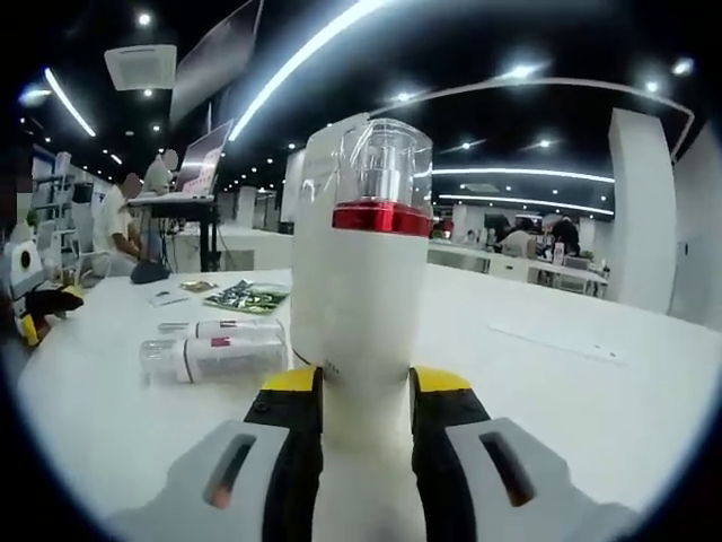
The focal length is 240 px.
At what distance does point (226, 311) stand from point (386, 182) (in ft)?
0.944

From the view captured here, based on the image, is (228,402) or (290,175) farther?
(290,175)

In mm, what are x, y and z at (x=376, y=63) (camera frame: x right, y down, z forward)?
(116, -2278, 1987)

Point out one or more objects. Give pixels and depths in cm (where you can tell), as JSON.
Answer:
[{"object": "white pump bottle", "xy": [363, 271], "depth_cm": 9.4}, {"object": "white table", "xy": [588, 384]}, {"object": "tall white box", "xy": [314, 192], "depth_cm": 13.0}]

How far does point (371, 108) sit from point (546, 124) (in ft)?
8.513

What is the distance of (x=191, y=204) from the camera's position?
530 mm

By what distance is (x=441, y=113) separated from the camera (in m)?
2.862

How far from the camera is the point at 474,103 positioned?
93.79 inches

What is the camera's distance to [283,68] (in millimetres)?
1797

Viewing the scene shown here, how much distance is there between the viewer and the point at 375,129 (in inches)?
3.51

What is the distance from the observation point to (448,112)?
110.02 inches

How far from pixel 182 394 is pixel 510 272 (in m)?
2.376

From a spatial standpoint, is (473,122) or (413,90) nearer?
(413,90)

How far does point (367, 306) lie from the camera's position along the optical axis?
95mm

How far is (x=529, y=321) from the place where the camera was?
33.6 centimetres

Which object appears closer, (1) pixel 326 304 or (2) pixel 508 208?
(1) pixel 326 304

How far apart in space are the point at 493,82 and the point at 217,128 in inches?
103.29

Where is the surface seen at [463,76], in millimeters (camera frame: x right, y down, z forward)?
(1089, -2117, 1881)
